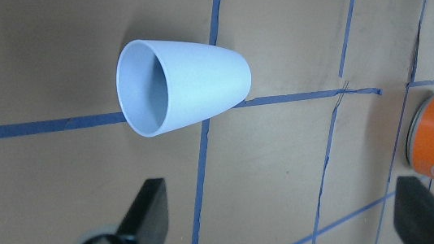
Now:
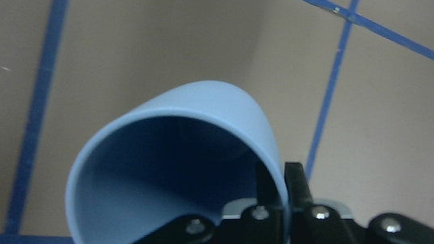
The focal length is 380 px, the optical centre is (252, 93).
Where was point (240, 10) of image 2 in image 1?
out of view
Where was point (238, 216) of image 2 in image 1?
on the gripper
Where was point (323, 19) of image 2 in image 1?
out of view
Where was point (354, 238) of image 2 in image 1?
on the gripper
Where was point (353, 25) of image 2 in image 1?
out of view
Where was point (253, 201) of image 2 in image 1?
on the gripper
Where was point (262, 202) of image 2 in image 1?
on the gripper
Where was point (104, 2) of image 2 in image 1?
out of view
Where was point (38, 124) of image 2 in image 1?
out of view
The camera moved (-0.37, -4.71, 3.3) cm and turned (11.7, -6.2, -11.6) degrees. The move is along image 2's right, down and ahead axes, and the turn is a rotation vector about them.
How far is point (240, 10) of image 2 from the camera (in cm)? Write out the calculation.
Match in image 1: out of view, so can't triangulate
Depth ≈ 31.8 cm
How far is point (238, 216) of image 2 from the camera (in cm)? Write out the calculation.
Match in image 1: it moves with the camera, so can't triangulate
Depth ≈ 11.2 cm
